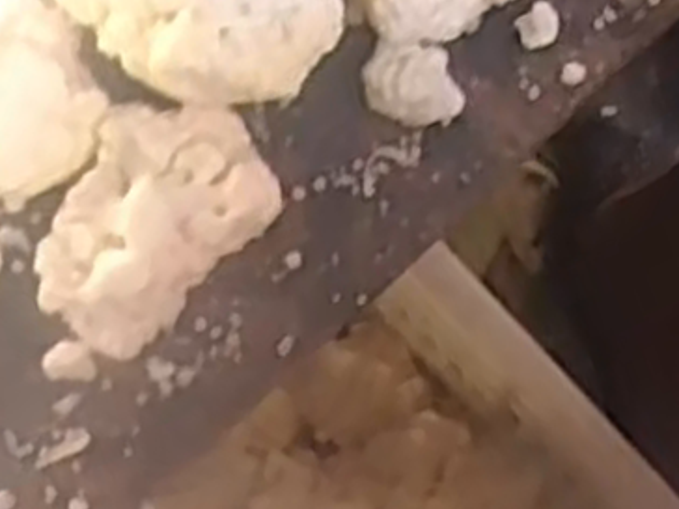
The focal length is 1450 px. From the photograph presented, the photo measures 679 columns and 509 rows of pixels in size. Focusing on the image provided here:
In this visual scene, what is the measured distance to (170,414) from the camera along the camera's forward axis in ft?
1.465

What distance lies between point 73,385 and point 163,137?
82mm

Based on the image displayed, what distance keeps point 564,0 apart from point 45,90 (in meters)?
0.165

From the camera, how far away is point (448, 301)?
1.764ft

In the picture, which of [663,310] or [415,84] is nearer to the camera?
[415,84]

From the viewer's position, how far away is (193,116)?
0.431 m

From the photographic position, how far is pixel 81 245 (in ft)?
1.378

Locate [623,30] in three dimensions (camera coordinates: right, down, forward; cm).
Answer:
(9.2, -7.2, 46.5)

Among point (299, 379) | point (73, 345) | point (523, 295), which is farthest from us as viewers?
point (523, 295)

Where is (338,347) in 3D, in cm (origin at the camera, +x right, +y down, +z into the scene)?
(0.0, 4.6, 71.7)

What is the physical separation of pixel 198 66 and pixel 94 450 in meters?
0.125

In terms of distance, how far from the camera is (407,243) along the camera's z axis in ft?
1.501

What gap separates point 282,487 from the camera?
671 millimetres

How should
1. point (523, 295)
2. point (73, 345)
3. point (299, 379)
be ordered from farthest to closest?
point (523, 295) > point (299, 379) > point (73, 345)

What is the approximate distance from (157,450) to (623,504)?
0.593 ft

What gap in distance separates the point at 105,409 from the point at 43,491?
3.0 centimetres

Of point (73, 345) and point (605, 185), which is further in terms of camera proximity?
point (605, 185)

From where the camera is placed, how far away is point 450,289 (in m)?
0.536

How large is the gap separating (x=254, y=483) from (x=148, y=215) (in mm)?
304

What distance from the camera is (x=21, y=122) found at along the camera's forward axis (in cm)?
43.3

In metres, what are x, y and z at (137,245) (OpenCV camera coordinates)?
(-0.055, -0.002, 0.398)

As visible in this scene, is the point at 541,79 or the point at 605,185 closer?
the point at 541,79

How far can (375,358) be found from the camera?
71.5cm
